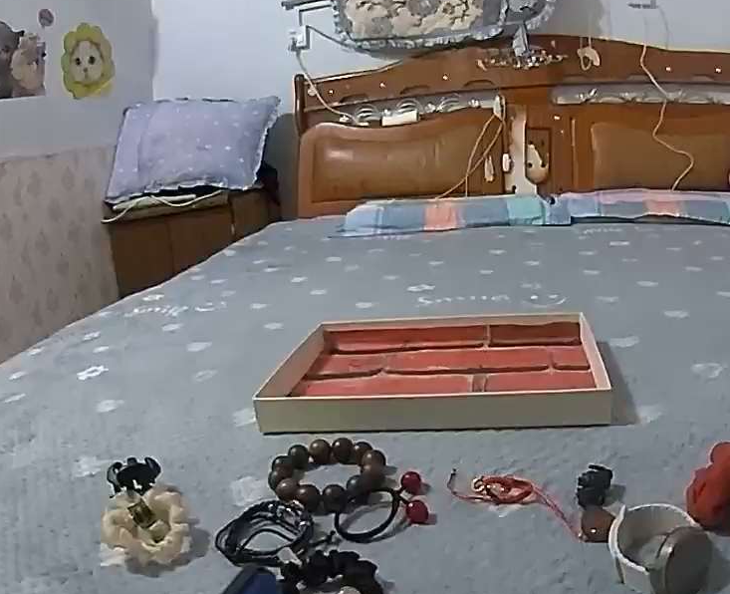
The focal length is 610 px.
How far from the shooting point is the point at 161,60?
255.7 cm

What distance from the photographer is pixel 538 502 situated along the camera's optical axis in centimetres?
40.3

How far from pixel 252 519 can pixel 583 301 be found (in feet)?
2.127

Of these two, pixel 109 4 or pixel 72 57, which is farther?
pixel 109 4

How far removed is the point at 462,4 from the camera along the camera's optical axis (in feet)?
6.910

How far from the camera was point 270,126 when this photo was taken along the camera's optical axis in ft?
7.578

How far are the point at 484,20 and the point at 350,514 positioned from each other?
6.753 feet

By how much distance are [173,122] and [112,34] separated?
1.756 ft

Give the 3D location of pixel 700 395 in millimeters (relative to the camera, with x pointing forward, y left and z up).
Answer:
(518, -319, -90)

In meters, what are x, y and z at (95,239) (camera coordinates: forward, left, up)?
(2.244, 1.072, 0.248)

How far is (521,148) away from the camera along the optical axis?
6.856ft

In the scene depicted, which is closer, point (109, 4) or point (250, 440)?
point (250, 440)

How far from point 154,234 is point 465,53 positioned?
133.4 centimetres

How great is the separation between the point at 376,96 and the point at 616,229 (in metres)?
1.150

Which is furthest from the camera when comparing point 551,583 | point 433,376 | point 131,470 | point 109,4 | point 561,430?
point 109,4

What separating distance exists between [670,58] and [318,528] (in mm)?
2203

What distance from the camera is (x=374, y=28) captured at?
86.25 inches

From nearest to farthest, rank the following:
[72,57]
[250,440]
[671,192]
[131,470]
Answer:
1. [131,470]
2. [250,440]
3. [671,192]
4. [72,57]

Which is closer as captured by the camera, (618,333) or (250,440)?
(250,440)

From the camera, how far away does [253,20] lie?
2417mm

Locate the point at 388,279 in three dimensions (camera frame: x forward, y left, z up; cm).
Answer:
(121.4, -4.7, 3.4)

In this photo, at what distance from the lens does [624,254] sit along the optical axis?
123.8 cm

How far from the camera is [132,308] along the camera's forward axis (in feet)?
3.992
